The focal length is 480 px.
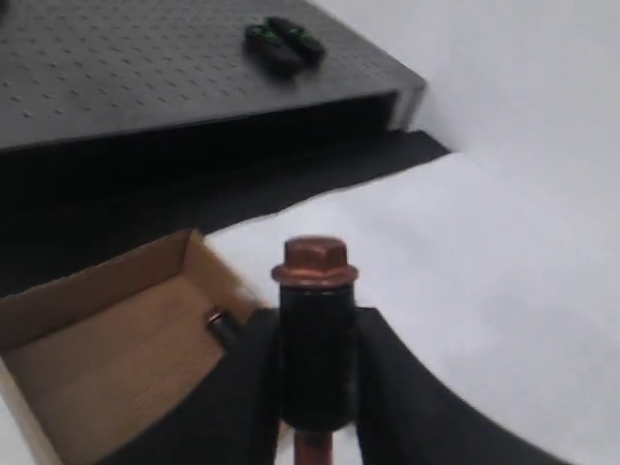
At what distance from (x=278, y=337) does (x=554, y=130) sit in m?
0.568

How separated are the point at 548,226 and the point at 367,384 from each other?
16.94 inches

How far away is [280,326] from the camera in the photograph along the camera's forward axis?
0.353 ft

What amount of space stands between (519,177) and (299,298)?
18.17 inches

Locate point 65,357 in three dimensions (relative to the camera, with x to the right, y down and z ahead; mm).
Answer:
(-131, 78, 257)

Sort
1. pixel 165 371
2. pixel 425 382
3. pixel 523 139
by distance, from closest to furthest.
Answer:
pixel 425 382
pixel 165 371
pixel 523 139

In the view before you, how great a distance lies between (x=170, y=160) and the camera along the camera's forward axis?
38.1 centimetres

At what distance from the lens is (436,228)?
0.413 meters

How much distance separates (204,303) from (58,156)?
14.6cm

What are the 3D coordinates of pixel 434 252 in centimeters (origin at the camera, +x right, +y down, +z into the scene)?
(10.1, 3.3, 39.3)

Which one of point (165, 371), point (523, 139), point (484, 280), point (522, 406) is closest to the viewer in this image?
point (165, 371)

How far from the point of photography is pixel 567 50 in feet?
1.794

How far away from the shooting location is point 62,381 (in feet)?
0.818

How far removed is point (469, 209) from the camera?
0.443m

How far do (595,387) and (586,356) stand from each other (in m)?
0.024

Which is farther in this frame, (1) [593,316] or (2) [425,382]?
(1) [593,316]

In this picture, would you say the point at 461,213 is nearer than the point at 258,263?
No

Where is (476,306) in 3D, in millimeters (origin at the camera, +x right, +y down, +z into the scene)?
(127, 73, 368)

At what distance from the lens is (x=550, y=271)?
42.1 centimetres

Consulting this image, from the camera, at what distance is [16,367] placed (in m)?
0.246

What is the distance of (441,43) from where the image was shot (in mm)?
606

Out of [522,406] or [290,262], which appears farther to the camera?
[522,406]
